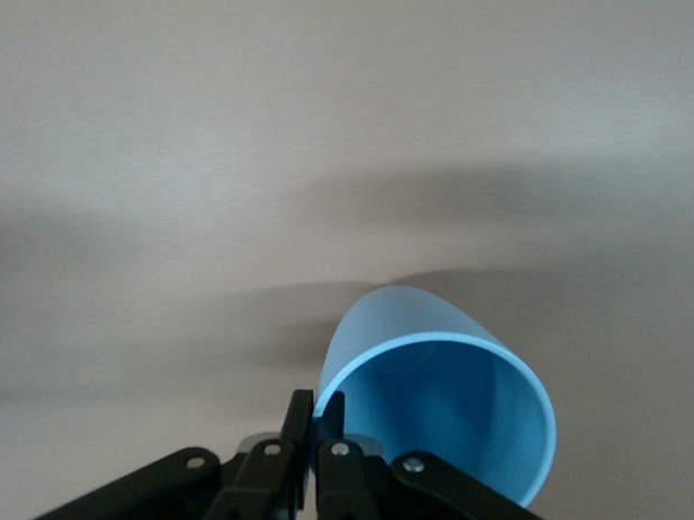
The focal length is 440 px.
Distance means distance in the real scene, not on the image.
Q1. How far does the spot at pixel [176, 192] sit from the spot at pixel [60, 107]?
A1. 7.1cm

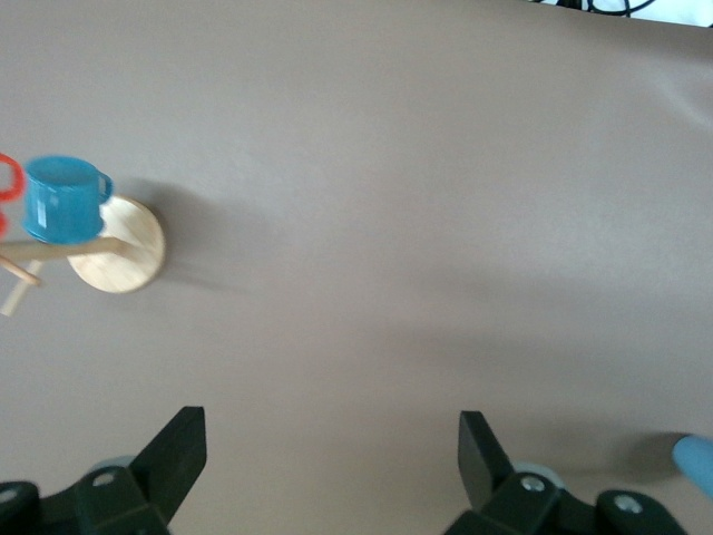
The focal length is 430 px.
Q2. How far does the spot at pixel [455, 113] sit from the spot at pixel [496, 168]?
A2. 9.1cm

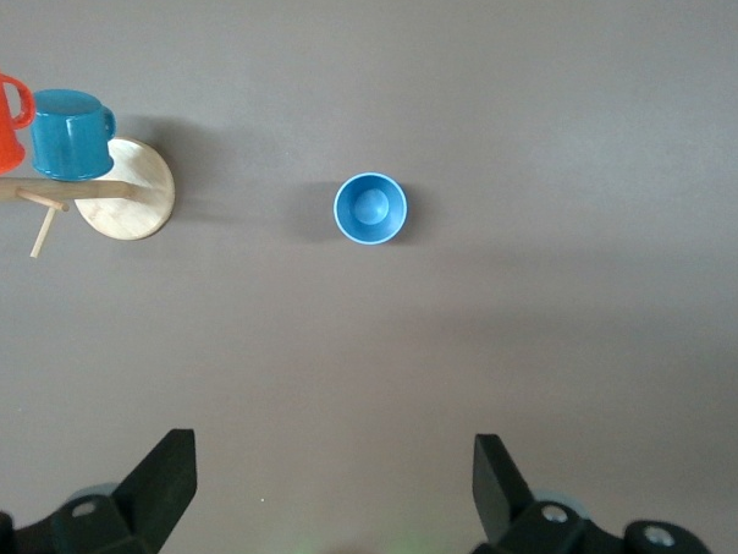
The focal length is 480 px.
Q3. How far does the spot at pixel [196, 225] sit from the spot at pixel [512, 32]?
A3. 46.6cm

